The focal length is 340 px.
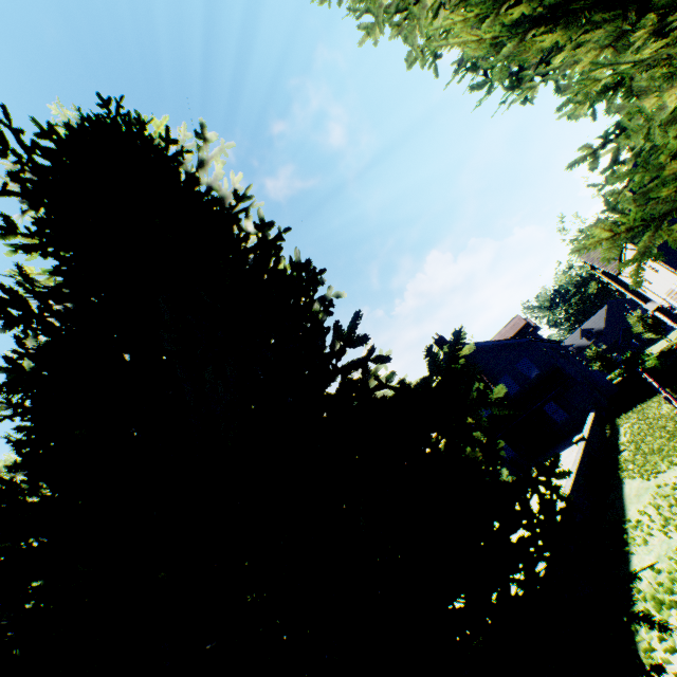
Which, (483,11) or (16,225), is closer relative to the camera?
(483,11)

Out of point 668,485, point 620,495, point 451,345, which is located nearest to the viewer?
point 451,345

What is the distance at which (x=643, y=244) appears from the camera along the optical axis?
306 centimetres

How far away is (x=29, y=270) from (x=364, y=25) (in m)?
6.52

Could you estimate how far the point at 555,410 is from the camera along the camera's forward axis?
84.1 feet

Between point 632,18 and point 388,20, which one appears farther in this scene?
point 388,20

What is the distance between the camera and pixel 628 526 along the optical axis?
6824mm

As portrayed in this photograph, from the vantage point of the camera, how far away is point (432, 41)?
479 centimetres

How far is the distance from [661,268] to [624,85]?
24382mm

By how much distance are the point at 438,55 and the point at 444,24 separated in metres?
2.32

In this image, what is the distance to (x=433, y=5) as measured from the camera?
4.12 m

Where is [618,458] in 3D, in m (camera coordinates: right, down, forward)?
(9.31, 4.00, 11.27)

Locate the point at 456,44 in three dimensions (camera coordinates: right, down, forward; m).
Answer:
(1.04, -2.59, 2.99)

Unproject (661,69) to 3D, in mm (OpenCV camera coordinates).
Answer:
(2381, -1984, 2494)

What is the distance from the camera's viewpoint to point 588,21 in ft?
9.27

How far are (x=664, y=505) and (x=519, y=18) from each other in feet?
28.4

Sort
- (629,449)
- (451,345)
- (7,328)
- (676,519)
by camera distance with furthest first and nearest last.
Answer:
(629,449), (676,519), (7,328), (451,345)

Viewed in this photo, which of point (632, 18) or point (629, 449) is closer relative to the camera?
point (632, 18)

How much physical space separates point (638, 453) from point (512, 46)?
39.9 ft

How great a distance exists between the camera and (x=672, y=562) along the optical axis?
4.95 meters

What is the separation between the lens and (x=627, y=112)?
10.5ft

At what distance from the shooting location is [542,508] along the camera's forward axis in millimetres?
2949

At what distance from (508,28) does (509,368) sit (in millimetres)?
28169
